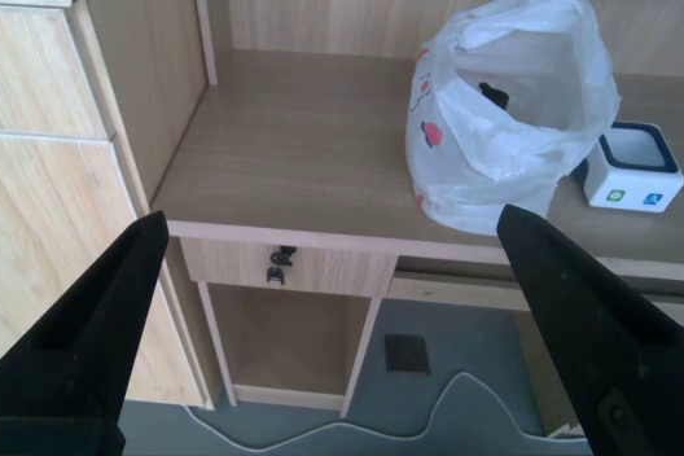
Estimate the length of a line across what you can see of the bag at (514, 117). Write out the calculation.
Physical size ≈ 23.3 cm
Edges: (408, 117), (614, 117)
Apparent size = 614 − 408 = 206 px
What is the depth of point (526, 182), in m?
0.43
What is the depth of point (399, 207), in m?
0.55
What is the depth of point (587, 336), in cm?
9.1
